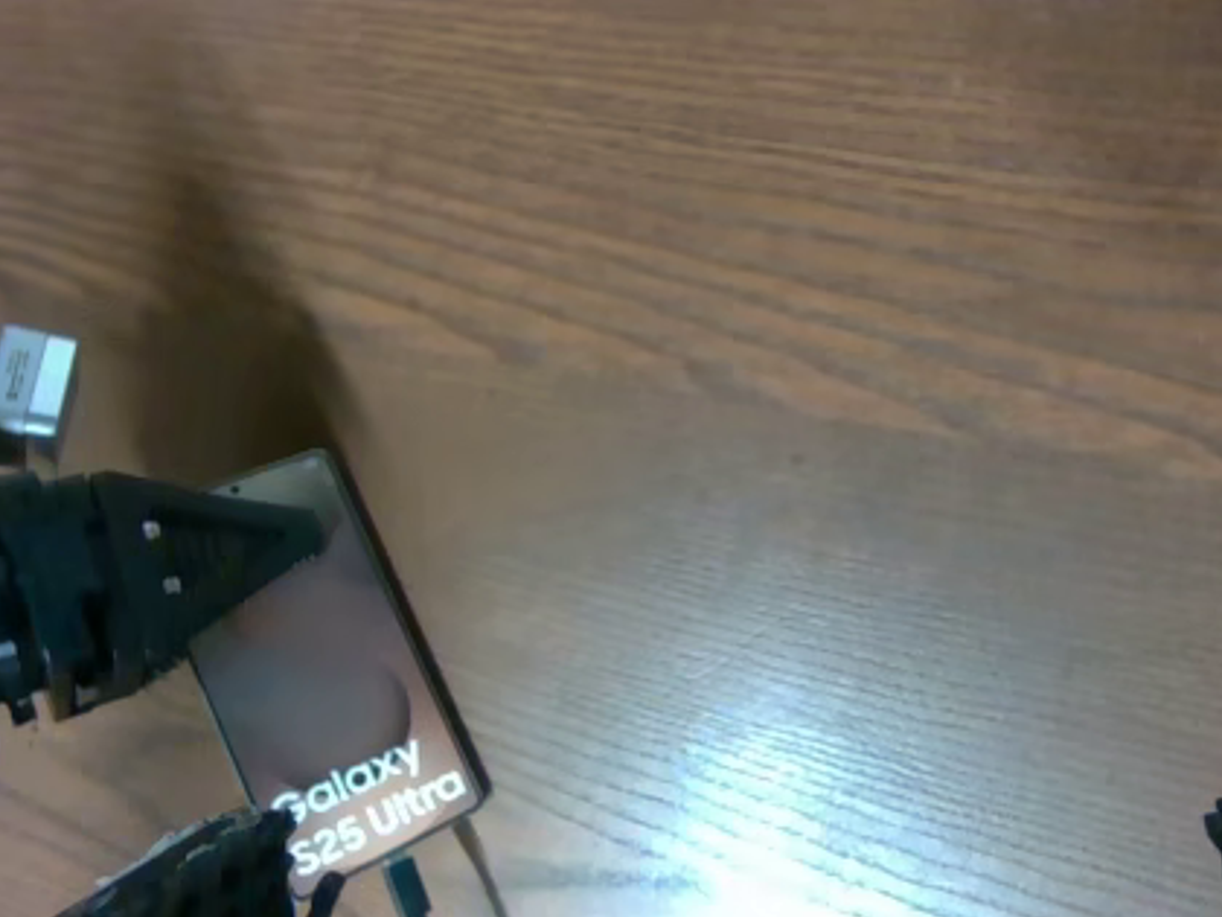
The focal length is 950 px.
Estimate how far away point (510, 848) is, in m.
0.382
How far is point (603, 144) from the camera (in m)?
0.354
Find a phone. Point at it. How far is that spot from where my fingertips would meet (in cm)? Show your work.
Where the fingertips would meet: at (722, 863), depth ~ 9.5 cm
Phone: at (341, 729), depth ~ 38.1 cm
Forward = object depth - fingertip depth = 38.1 - 9.5 = 28.6 cm
Right of the fingertips ~ -15.5 cm
Down from the fingertips ~ 5.1 cm
Total distance = sqrt(forward**2 + right**2 + down**2) = sqrt(28.6**2 + (-15.5)**2 + 5.1**2) = 32.9 cm
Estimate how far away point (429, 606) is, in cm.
38.7
